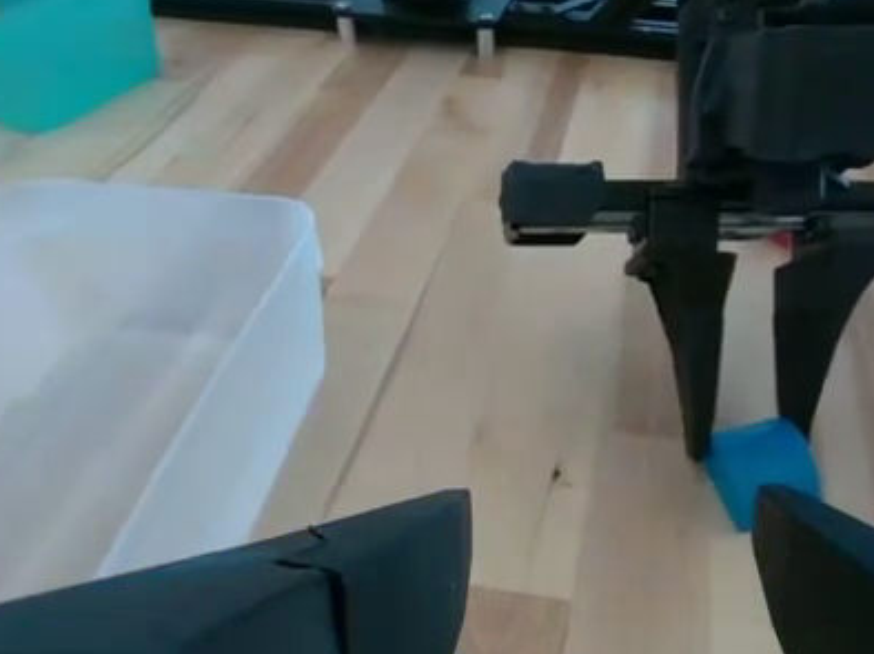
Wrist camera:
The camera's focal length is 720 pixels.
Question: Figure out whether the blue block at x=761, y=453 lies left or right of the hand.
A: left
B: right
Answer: B: right

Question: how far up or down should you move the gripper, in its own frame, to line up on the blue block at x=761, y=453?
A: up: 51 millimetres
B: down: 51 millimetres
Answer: B: down: 51 millimetres

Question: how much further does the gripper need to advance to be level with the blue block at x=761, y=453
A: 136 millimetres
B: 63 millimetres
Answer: A: 136 millimetres

